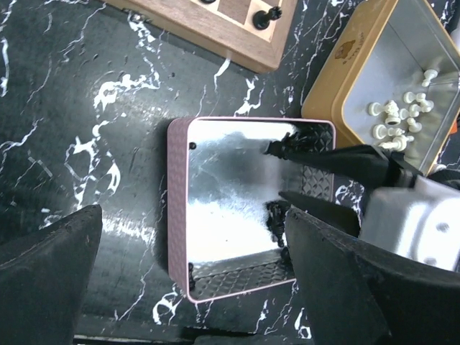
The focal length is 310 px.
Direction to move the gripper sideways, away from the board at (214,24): left.
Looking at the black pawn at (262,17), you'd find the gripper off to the left in this shot.
